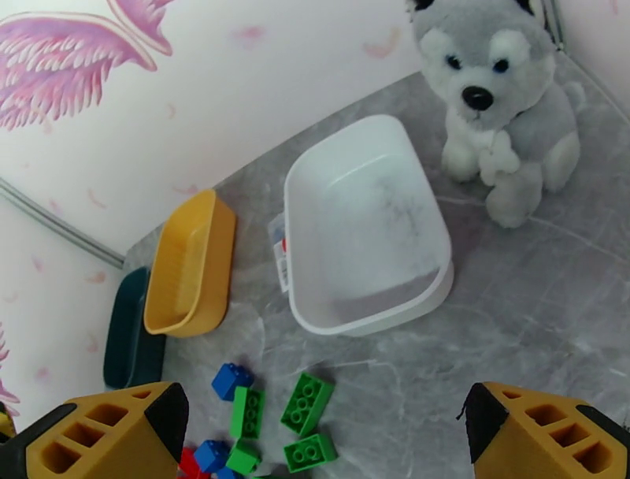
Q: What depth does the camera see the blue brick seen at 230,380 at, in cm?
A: 36.5
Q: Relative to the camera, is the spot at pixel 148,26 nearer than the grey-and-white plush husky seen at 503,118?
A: nope
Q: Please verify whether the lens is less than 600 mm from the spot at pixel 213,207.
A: yep
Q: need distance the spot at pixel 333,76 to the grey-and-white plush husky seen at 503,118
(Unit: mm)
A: 361
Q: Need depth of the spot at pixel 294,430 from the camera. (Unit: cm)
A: 29.9
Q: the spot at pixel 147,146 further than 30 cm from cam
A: yep
